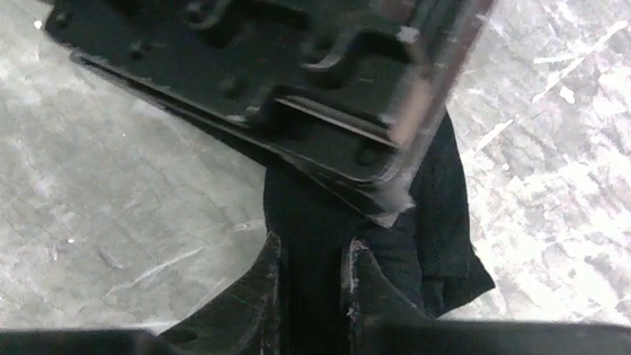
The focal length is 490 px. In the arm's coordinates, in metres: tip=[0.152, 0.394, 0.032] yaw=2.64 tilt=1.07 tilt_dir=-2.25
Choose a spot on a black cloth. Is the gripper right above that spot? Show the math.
Black cloth: at (426, 258)
Spot straight below the gripper: (304, 250)
Offset right in the picture ≈ 0.044 m
Offset up in the picture ≈ -0.002 m
Picture right, in the arm's axes = (cos(yaw), sin(yaw)) = (cos(2.64), sin(2.64)) = (-0.877, 0.481)
Picture up, in the arm's axes = (-sin(yaw), cos(yaw)) = (-0.481, -0.877)
Move = offset right × picture right + offset up × picture up = 0.044 × (-0.877, 0.481) + (-0.002) × (-0.481, -0.877) = (-0.038, 0.023) m
Target = tip + move = (0.152, 0.394) + (-0.038, 0.023) = (0.114, 0.417) m
Length of the move = √((-0.038)² + 0.023²) = 0.044 m
Lined up (within 0.02 m)? 0.044 ≥ 0.02, so no
